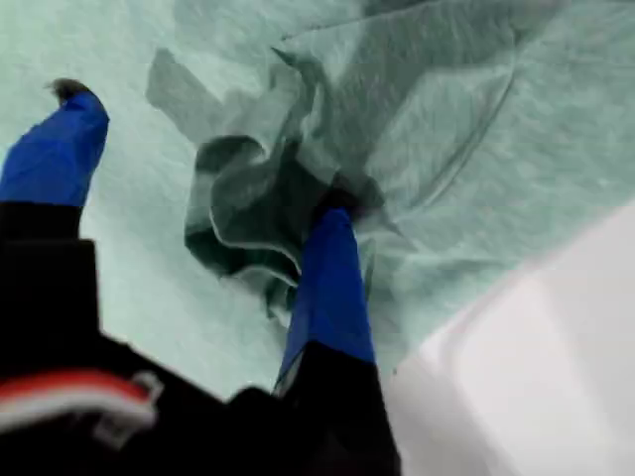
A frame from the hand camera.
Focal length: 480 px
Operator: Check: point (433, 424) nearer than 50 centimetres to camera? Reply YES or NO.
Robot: YES
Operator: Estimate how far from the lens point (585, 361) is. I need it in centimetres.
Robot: 17.8 centimetres.
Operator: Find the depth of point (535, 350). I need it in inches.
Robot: Looks like 7.2 inches.
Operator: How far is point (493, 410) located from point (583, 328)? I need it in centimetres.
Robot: approx 5.2 centimetres
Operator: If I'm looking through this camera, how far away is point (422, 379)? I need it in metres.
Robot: That's 0.209 metres.
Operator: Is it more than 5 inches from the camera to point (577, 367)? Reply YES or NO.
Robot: YES
